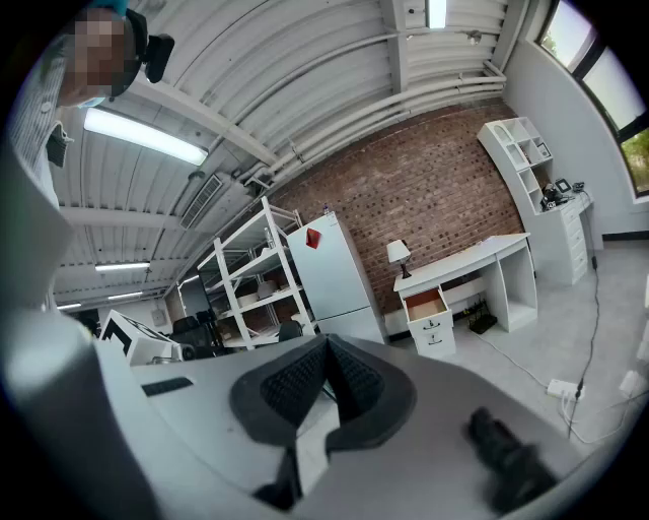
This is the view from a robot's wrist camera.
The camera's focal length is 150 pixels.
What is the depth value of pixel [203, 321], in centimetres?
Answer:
Estimated at 159.5 centimetres.
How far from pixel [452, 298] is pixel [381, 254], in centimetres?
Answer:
roughly 91.1 centimetres
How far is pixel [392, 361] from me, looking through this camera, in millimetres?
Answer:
The depth is 63 millimetres.
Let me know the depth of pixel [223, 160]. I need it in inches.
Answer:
65.1 inches.
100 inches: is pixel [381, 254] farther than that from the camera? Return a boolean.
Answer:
false
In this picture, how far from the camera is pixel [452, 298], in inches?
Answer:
50.2 inches.
